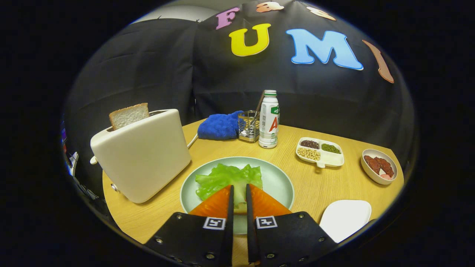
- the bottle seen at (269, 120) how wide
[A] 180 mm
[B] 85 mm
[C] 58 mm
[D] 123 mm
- [C]
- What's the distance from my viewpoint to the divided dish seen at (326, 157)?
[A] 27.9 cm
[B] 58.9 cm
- [A]
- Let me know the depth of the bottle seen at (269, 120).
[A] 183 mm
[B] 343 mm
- [B]
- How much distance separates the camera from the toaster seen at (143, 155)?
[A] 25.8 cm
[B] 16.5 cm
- [B]
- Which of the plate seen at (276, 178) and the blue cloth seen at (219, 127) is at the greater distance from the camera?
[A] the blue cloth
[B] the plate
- [A]
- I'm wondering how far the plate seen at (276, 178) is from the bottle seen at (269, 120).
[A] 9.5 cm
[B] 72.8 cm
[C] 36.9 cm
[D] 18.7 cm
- [D]
